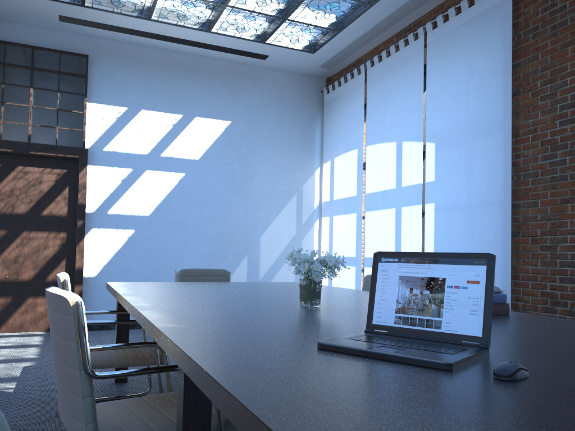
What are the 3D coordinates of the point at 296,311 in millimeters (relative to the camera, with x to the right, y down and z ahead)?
(41, 356, 2338)

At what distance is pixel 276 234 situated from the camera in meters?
7.79

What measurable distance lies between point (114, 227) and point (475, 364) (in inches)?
248

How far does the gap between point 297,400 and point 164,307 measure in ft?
5.25

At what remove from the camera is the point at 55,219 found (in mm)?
6594

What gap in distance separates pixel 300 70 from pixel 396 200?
9.85 ft

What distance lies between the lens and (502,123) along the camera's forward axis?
469cm

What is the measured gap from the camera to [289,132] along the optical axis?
312 inches

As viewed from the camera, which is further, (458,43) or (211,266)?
(211,266)

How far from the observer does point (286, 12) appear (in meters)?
6.04

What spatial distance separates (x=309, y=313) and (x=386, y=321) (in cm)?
71

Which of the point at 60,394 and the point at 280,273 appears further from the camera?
the point at 280,273

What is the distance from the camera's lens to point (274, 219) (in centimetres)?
779

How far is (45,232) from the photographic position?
21.5 ft

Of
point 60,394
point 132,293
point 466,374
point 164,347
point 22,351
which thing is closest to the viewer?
point 466,374

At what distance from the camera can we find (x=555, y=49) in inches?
169

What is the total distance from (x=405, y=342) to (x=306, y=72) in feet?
23.5

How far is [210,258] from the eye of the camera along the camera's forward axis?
290 inches

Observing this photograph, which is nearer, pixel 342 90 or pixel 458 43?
pixel 458 43

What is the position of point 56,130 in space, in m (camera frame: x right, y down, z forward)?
(-3.02, -1.38, 6.52)

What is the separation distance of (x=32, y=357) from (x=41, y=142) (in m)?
2.94

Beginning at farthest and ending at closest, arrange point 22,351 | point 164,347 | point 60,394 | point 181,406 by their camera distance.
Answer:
point 22,351, point 60,394, point 181,406, point 164,347

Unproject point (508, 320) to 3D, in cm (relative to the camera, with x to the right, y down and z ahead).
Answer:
(96, 37, 215)
